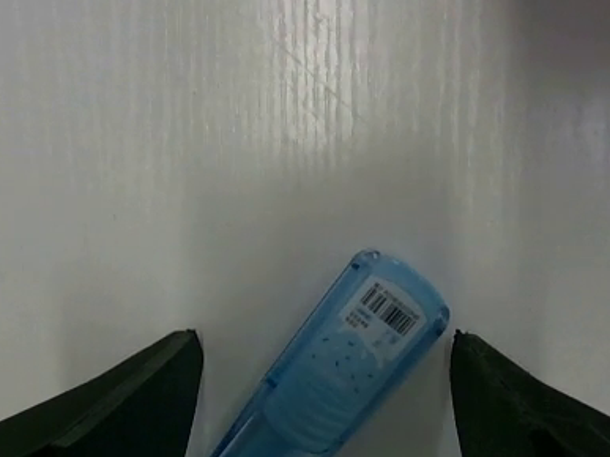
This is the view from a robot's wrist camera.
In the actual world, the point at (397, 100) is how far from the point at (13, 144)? approximately 0.091m
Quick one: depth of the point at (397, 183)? approximately 0.148m
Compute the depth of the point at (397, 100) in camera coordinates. approximately 0.147m
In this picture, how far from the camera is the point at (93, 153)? approximately 0.150m
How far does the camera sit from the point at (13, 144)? approximately 0.150m
